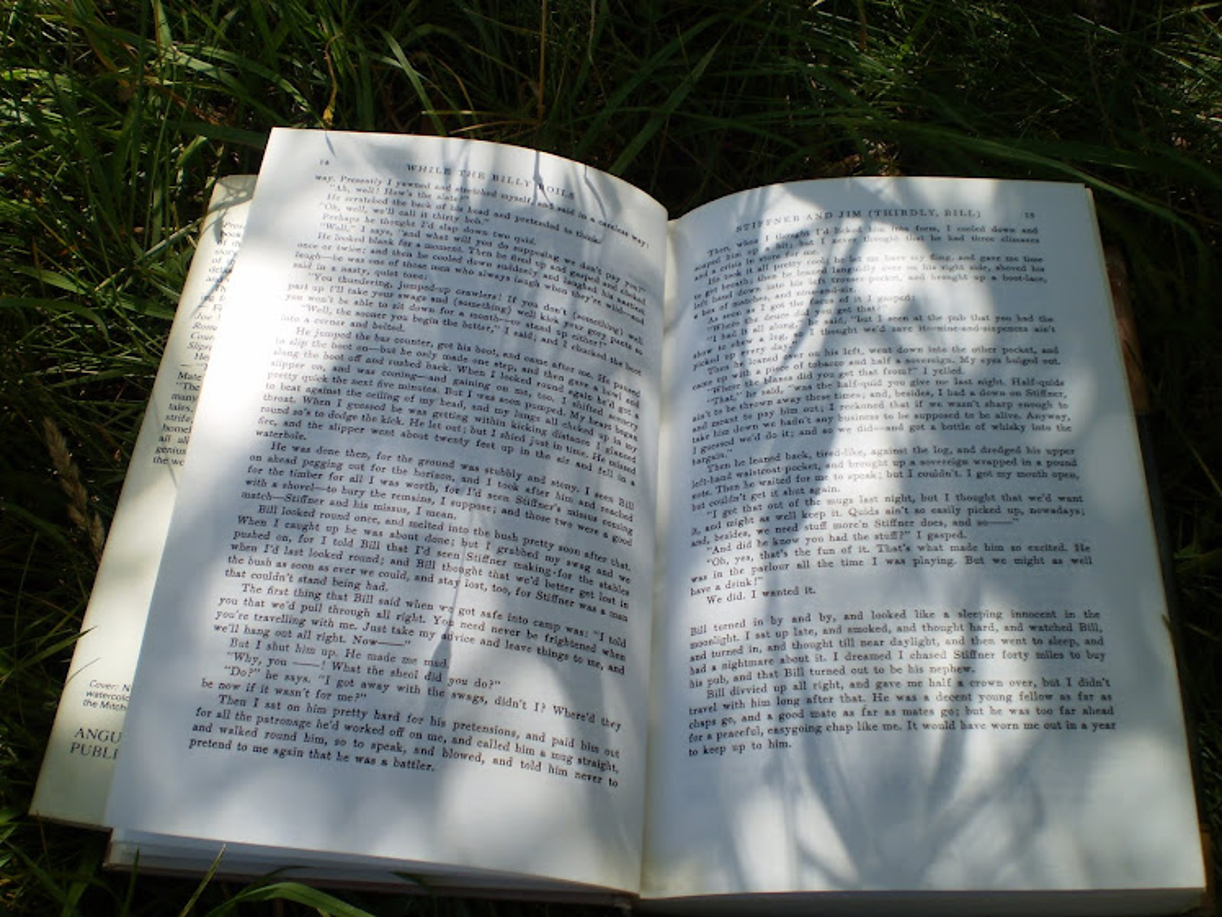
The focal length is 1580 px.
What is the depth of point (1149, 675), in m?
0.415
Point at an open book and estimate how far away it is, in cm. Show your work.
Position in the image: (639, 548)
Endpoints: (116, 515), (1162, 589)
Span in the image = sqrt((1162 - 116)**2 + (589 - 515)**2) = 1049 px
Physical span ~ 28.2 cm
Depth = focal length * physical span / span in the image = 1580 * 28.2 / 1049 = 42.5 cm
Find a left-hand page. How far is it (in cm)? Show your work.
Position in the image: (415, 523)
Endpoints: (370, 857), (474, 144)
Span in the image = sqrt((474 - 370)**2 + (857 - 144)**2) = 721 px
Physical span ~ 19.4 cm
Depth = focal length * physical span / span in the image = 1580 * 19.4 / 721 = 42.5 cm
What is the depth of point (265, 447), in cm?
43.2
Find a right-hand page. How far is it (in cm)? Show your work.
Position in the image: (905, 556)
Endpoints: (871, 183), (940, 890)
Span in the image = sqrt((940 - 871)**2 + (890 - 183)**2) = 710 px
Physical span ~ 19.1 cm
Depth = focal length * physical span / span in the image = 1580 * 19.1 / 710 = 42.5 cm
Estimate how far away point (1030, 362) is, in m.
0.448
